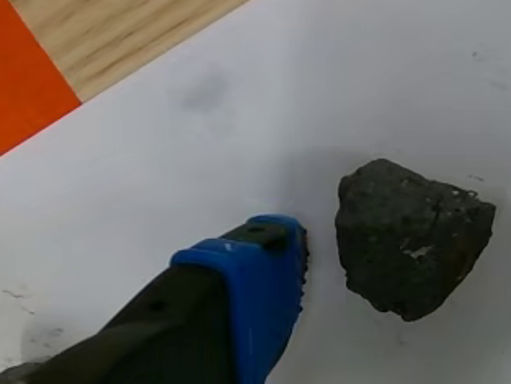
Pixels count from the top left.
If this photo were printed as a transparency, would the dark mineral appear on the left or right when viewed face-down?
Left
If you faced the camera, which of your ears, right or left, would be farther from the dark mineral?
Right
